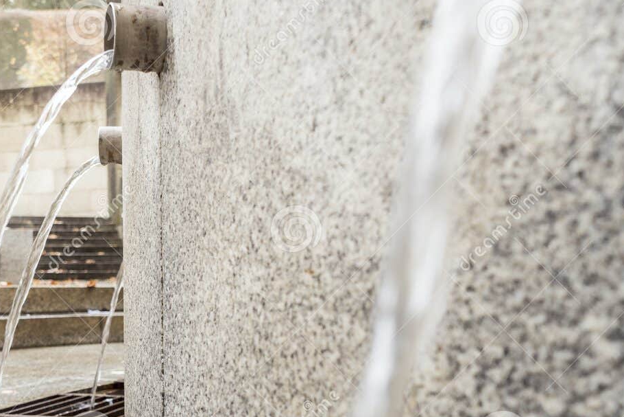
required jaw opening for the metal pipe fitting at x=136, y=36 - 6.3 cm
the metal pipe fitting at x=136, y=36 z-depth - 89.9 cm
